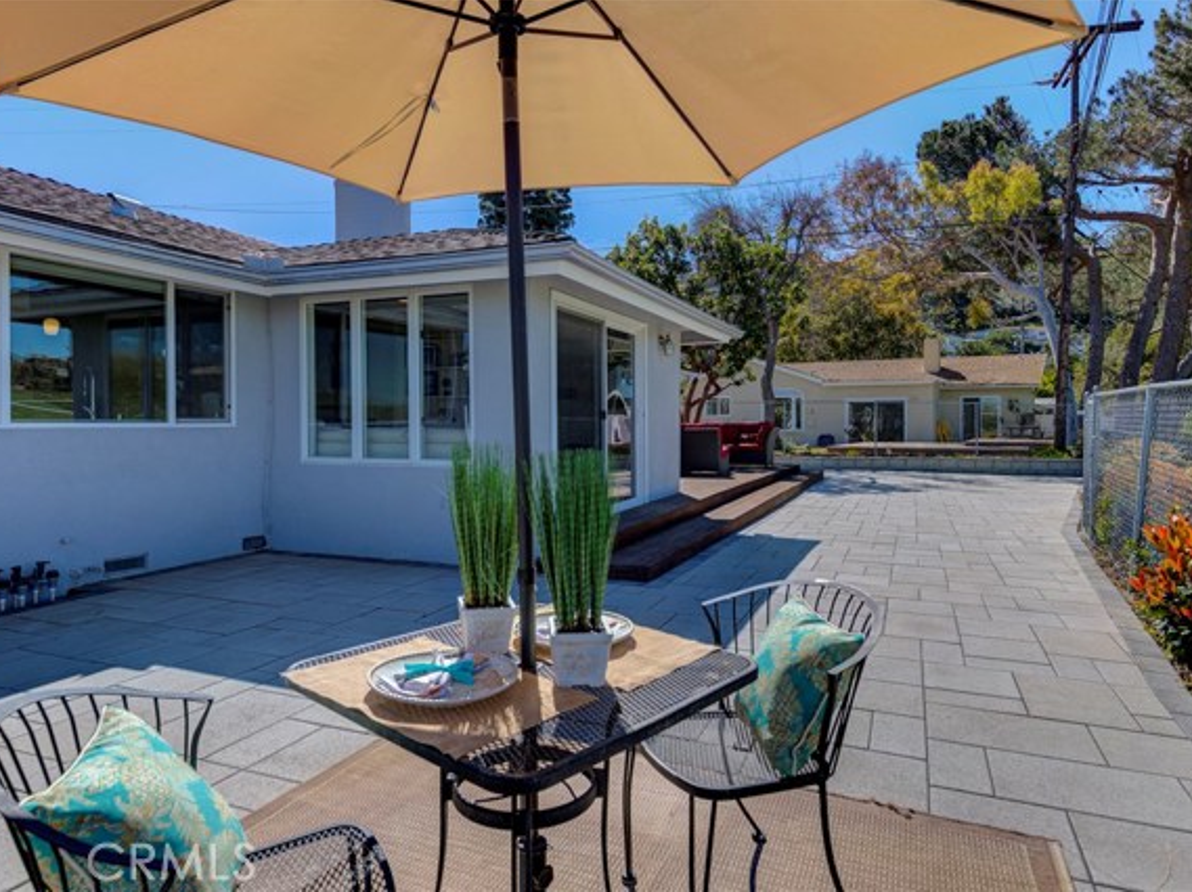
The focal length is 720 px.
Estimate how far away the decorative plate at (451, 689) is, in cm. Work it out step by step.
Opposite edges: (368, 674), (515, 682)
Physical span ≈ 34.5 cm
Span in the image = √((515 - 368)² + (682 - 674)²) = 147 px
Distance from the camera = focal length · physical span / span in the image = 720 · 34.5 / 147 = 169.0 cm
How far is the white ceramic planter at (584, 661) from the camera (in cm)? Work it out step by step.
Opposite edges: (551, 657), (609, 657)
Physical span ≈ 13.6 cm
Span in the image = 609 - 551 = 58 px
Distance from the camera = focal length · physical span / span in the image = 720 · 13.6 / 58 = 168.8 cm
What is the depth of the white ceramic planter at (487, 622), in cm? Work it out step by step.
Opposite edges: (458, 618), (516, 618)
Physical span ≈ 14.9 cm
Span in the image = 516 - 458 = 58 px
Distance from the camera = focal length · physical span / span in the image = 720 · 14.9 / 58 = 185.0 cm
